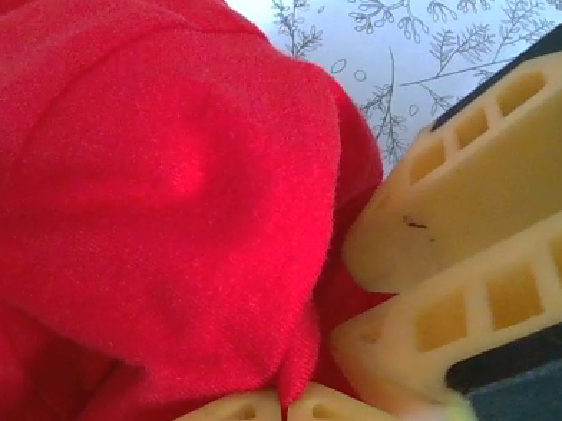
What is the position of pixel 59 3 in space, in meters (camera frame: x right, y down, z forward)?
(-0.053, -0.050, 0.133)

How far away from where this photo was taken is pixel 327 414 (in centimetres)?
8.0

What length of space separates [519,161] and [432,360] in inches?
1.89

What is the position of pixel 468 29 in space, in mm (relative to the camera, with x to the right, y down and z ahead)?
(100, -97, 298)

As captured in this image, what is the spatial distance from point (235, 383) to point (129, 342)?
0.019 meters

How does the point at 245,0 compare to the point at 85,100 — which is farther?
the point at 245,0

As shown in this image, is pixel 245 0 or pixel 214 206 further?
pixel 245 0

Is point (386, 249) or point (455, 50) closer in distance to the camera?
point (386, 249)

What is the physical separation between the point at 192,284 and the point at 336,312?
0.050 m

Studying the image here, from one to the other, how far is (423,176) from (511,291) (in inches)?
1.86

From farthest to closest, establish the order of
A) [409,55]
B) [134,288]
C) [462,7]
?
[462,7] → [409,55] → [134,288]

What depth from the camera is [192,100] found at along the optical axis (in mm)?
102

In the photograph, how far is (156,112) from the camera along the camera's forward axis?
0.330 feet

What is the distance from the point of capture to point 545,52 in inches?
4.49

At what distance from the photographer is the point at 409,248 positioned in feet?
0.408

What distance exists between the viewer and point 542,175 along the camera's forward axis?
11.0 centimetres

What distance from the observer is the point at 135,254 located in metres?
0.095

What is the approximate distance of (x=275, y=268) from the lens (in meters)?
0.091

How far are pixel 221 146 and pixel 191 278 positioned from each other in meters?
0.024

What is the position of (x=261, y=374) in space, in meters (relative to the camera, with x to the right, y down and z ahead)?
(-0.003, 0.025, 0.085)

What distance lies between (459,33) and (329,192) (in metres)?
0.231

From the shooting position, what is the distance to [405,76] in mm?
271

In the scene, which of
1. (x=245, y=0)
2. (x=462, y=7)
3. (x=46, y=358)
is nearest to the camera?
(x=46, y=358)
